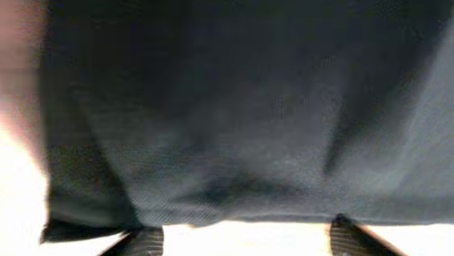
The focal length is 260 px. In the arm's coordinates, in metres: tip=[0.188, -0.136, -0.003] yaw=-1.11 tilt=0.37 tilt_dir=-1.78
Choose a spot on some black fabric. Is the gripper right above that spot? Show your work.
Black fabric: pixel (255, 106)
Where the gripper would land: (242, 220)
Error right in the image: about 0.005 m
Error up in the image: about 0.047 m
Image right, in the arm's axes = (cos(yaw), sin(yaw)) = (cos(-1.11), sin(-1.11)) = (0.445, -0.896)
Image up, in the arm's axes = (-sin(yaw), cos(yaw)) = (0.896, 0.445)
Move = error right * image right + error up * image up = 0.005 * (0.445, -0.896) + 0.047 * (0.896, 0.445) = (0.044, 0.016) m
New position = tip + move = (0.188, -0.136) + (0.044, 0.016) = (0.232, -0.120) m
Distance to move = sqrt(0.044^2 + 0.016^2) = 0.047 m
Lined up (within 0.02 m)? 0.047 >= 0.02, so no
